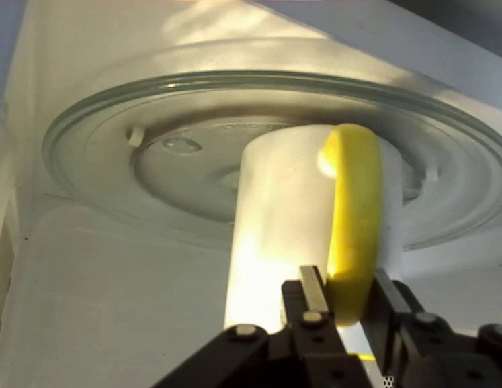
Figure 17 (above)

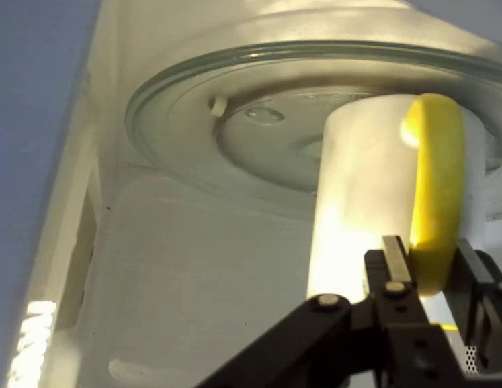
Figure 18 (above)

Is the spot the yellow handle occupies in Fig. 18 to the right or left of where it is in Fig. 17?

right

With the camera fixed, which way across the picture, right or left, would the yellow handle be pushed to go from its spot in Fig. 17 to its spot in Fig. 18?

right

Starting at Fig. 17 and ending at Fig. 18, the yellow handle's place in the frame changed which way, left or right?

right

